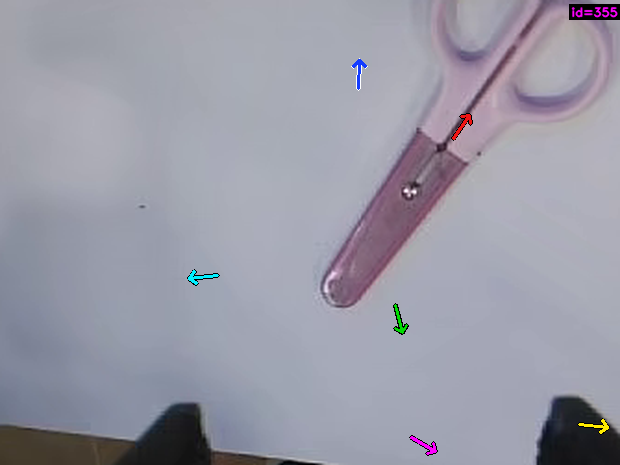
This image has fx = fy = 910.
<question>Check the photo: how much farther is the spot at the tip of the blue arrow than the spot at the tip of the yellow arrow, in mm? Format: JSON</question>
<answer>{"value_mm": 164}</answer>
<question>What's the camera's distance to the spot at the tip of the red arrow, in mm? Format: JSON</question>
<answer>{"value_mm": 258}</answer>
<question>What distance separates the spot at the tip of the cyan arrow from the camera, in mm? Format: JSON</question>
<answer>{"value_mm": 323}</answer>
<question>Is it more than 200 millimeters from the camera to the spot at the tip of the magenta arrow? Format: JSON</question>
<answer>{"value": true}</answer>
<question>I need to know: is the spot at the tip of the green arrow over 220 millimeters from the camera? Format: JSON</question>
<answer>{"value": true}</answer>
